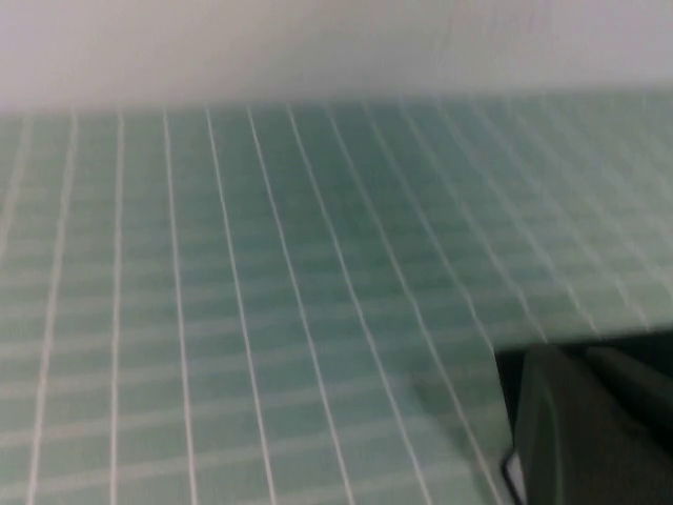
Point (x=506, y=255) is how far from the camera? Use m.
0.598 metres.
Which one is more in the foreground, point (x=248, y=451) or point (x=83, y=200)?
Point (x=248, y=451).
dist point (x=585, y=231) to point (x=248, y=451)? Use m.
0.402 metres.
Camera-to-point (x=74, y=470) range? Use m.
0.404 metres.
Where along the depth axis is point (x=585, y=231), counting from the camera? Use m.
0.634 metres.
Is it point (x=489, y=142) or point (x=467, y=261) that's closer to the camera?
Point (x=467, y=261).
